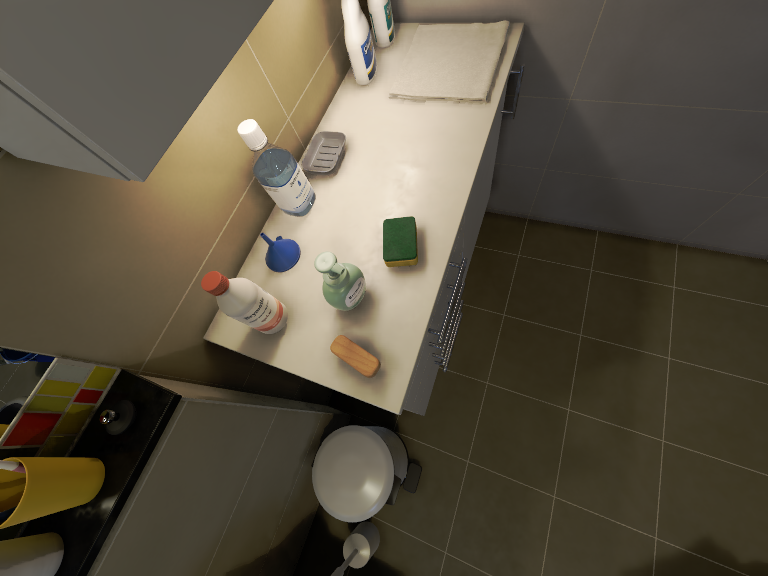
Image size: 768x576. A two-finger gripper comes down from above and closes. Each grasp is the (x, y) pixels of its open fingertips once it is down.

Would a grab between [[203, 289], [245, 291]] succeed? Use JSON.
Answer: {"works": true}

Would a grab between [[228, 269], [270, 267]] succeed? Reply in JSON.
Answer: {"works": false, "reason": "misses"}

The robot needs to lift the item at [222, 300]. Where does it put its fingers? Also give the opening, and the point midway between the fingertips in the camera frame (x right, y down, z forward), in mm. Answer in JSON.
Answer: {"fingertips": [[211, 306], [226, 270]], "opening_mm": 63, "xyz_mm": [-262, 0, 514]}

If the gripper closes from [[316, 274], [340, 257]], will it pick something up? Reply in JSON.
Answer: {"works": true}

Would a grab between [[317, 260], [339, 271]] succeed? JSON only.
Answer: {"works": false, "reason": "finger_hits_object"}

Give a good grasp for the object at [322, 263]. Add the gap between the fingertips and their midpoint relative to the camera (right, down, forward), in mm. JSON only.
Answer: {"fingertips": [[319, 282], [348, 263]], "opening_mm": 57, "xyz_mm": [-82, -24, 529]}

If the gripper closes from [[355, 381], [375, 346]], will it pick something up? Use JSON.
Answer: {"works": true}

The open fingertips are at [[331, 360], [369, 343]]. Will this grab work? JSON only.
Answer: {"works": true}

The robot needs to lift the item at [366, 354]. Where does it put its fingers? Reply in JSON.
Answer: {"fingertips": [[348, 371], [367, 345]]}

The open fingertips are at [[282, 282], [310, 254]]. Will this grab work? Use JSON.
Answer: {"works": false, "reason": "misses"}

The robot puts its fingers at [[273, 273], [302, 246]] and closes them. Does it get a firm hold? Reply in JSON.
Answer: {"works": false, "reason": "slips"}

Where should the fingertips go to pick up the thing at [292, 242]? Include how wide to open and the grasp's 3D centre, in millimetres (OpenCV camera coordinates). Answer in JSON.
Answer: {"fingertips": [[255, 258], [289, 232]], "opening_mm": 85, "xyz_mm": [-223, -85, 652]}

